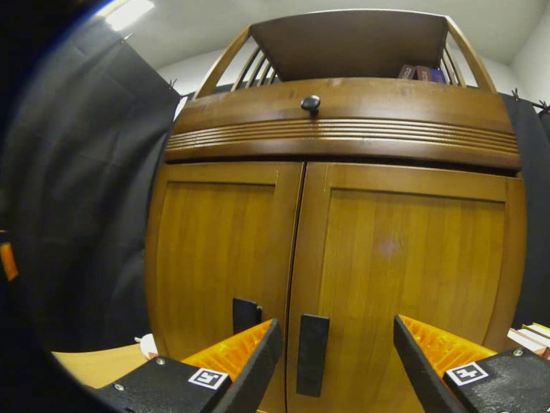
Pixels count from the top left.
is the surface at 162,88 behind the surface at 263,48 depth-wise
=> yep
is the surface at 497,210 behind the surface at 428,335 depth-wise
=> yep
is the surface at 408,366 behind the surface at 440,288 depth-wise
=> nope
Tell me the distance from the viewpoint to the surface at 224,311. Measure in cm. Leave out the unit.
=> 30.4
Tell me how far it is between the surface at 428,335 and the surface at 224,311. Measure in cm. Leave out the unit.
=> 28.1
How far off is the surface at 497,210 from the surface at 263,48? Measure in cm. Leave out the unit.
=> 86.1
